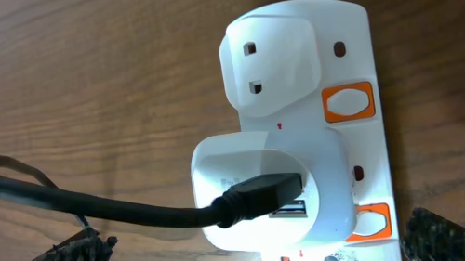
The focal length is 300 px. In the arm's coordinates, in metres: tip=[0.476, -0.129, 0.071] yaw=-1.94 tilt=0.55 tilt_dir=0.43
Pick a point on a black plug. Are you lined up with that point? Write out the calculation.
Black plug: pixel (262, 193)
Going straight down, the gripper lands at: (265, 224)
Gap right in the image ≈ 0.009 m
Gap up in the image ≈ 0.018 m
Image right, in the arm's axes = (cos(yaw), sin(yaw)) = (cos(-1.94), sin(-1.94)) = (-0.361, -0.933)
Image up, in the arm's axes = (-sin(yaw), cos(yaw)) = (0.933, -0.361)
Move = gap right · image right + gap up · image up = 0.009 · (-0.361, -0.933) + 0.018 · (0.933, -0.361) = (0.014, -0.015) m
Goal = tip + move = (0.476, -0.129) + (0.014, -0.015) = (0.490, -0.144) m
Distance to move = √(0.014² + (-0.015)²) = 0.021 m
Lined up (within 0.02 m)? 0.021 ≥ 0.02, so no
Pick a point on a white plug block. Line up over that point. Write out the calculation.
White plug block: pixel (275, 67)
Going straight down, the gripper lands at: (265, 224)
Gap right in the image ≈ -0.005 m (measured in the arm's xy plane; from this camera angle, the point appears right of the landing spot)
Gap up in the image ≈ 0.063 m
Image right, in the arm's axes = (cos(yaw), sin(yaw)) = (cos(-1.94), sin(-1.94)) = (-0.361, -0.933)
Image up, in the arm's axes = (-sin(yaw), cos(yaw)) = (0.933, -0.361)
Move = gap right · image right + gap up · image up = -0.005 · (-0.361, -0.933) + 0.063 · (0.933, -0.361) = (0.061, -0.018) m
Goal = tip + move = (0.476, -0.129) + (0.061, -0.018) = (0.537, -0.147) m
Distance to move = √(0.061² + (-0.018)²) = 0.064 m
Already lined up (within 0.02 m)? 0.064 ≥ 0.02, so no
